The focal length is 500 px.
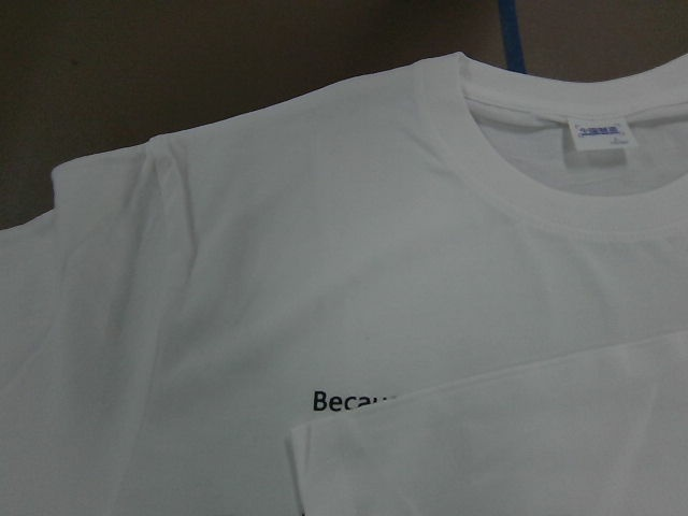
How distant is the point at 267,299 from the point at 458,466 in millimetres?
113

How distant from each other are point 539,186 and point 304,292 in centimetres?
13.1

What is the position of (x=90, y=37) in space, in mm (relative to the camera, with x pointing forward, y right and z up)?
(328, -169, 145)

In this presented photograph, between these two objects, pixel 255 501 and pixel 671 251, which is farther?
pixel 671 251

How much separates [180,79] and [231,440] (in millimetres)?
216

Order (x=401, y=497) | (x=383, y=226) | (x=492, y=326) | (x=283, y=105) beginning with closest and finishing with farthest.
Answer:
1. (x=401, y=497)
2. (x=492, y=326)
3. (x=383, y=226)
4. (x=283, y=105)

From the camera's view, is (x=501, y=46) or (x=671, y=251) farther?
(x=501, y=46)

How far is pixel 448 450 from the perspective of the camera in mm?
208

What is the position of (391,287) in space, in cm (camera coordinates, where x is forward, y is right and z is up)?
(23.9, 2.2, -1.5)

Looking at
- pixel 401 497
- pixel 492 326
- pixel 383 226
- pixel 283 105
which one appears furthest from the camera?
pixel 283 105

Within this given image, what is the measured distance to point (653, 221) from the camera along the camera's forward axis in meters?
0.24

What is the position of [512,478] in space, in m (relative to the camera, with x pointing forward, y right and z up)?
(0.201, 0.068, -0.090)

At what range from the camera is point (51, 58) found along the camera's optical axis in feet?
1.06

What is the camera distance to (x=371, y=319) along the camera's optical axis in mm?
233

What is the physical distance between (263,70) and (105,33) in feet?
0.38

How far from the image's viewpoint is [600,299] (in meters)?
0.23

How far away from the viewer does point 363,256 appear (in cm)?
24.6

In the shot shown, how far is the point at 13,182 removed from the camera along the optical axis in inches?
11.20

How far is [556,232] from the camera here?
0.801 feet

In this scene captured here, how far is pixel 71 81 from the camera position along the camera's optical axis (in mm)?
313

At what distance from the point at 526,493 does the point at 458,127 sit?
0.596 feet

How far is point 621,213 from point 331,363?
0.526 feet

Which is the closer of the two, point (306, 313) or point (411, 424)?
point (411, 424)
